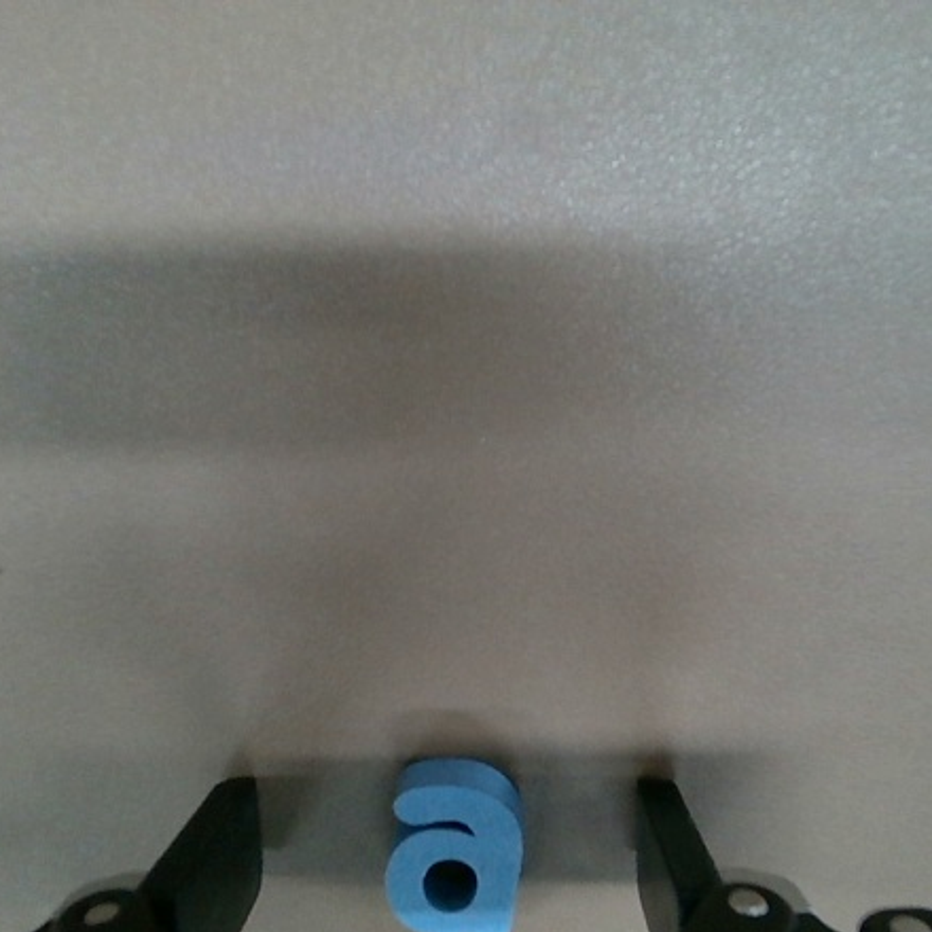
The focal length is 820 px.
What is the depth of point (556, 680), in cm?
14.0
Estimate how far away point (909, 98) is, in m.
0.113
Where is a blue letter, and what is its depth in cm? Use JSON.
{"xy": [454, 873], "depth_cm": 15.1}
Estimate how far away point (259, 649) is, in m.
0.139
